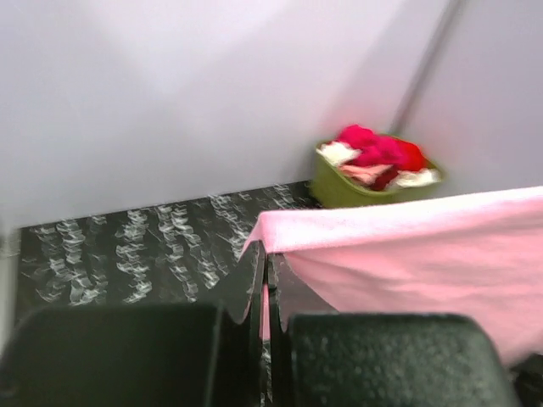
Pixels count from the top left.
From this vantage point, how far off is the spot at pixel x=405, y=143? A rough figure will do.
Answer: Depth: 105 cm.
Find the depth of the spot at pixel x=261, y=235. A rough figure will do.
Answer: 13 cm, roughly.
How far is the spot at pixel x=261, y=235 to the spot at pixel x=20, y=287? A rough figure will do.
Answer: Looks like 77 cm.
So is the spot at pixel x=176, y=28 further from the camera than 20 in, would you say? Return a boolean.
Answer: true
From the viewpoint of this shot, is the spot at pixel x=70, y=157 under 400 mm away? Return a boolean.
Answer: false
